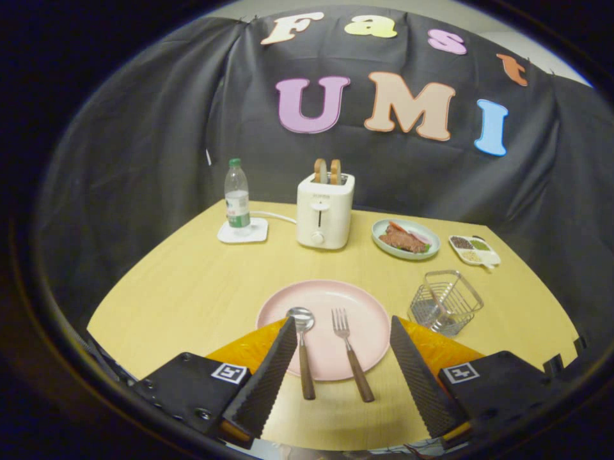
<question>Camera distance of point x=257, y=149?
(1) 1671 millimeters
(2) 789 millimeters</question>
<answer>2</answer>
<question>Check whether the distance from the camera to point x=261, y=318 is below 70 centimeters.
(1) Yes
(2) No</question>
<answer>1</answer>
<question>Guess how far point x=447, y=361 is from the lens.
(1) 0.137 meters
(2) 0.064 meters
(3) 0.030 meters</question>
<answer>2</answer>
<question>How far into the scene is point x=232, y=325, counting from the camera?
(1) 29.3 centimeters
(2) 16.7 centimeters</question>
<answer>1</answer>
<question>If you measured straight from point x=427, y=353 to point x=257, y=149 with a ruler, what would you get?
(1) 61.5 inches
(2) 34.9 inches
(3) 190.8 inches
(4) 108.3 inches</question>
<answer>2</answer>
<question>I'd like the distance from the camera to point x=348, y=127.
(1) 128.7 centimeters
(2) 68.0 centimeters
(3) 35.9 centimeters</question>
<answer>2</answer>
